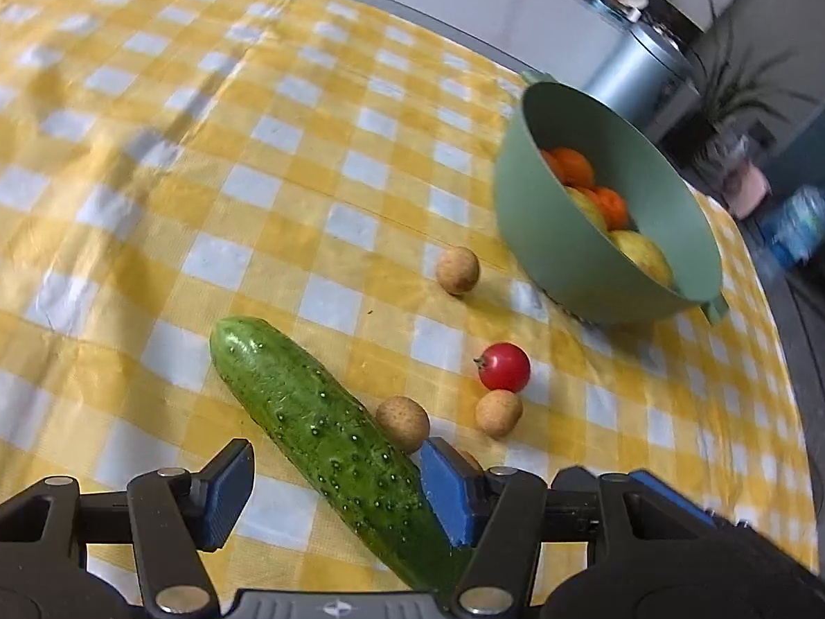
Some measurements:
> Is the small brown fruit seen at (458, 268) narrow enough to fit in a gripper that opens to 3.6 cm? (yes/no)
Yes.
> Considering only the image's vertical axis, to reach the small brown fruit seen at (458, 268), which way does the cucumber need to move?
Up.
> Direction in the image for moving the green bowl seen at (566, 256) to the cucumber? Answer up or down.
Down.
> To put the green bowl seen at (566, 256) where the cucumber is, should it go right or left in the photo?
Left.
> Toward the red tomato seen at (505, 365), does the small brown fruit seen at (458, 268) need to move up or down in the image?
Down.
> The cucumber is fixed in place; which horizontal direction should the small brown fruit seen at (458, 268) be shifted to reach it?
Left.
